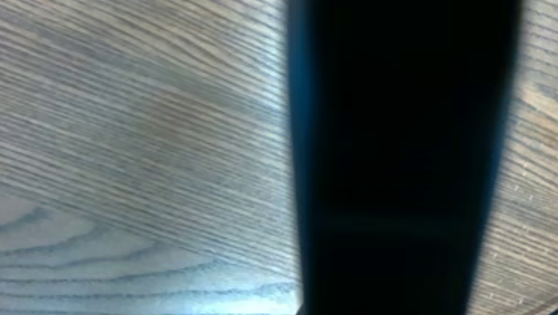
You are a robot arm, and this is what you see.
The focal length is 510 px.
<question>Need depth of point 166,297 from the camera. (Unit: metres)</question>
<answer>The camera is 0.297 m from point 166,297.</answer>
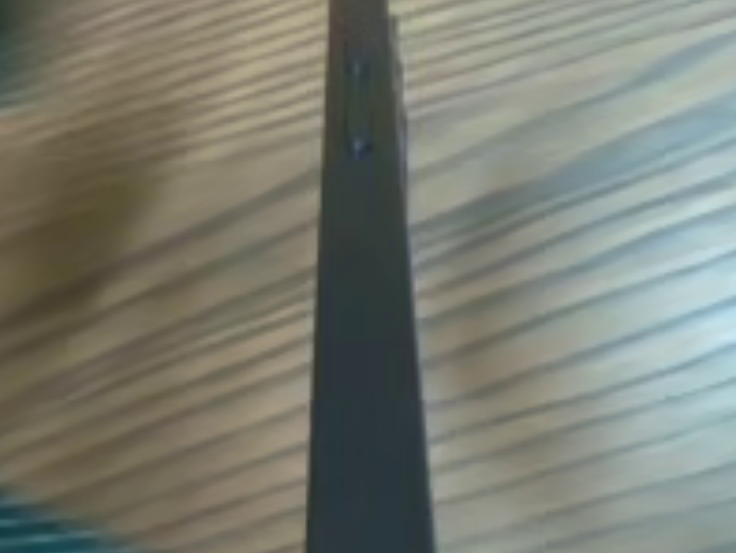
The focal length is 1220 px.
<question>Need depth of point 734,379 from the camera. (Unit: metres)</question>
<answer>The camera is 0.253 m from point 734,379.</answer>
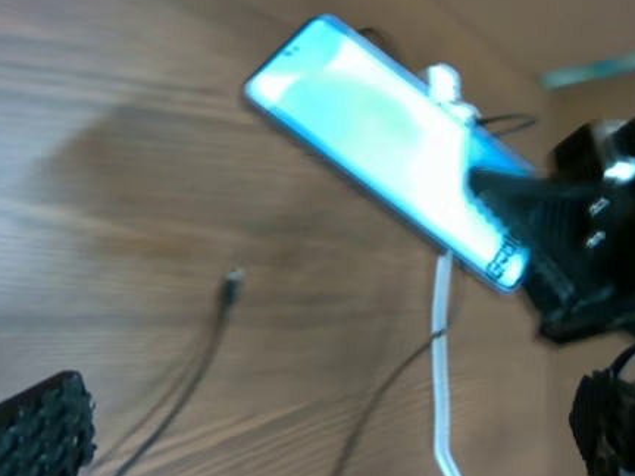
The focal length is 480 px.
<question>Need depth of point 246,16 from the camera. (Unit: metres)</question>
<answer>The camera is 0.440 m from point 246,16.</answer>
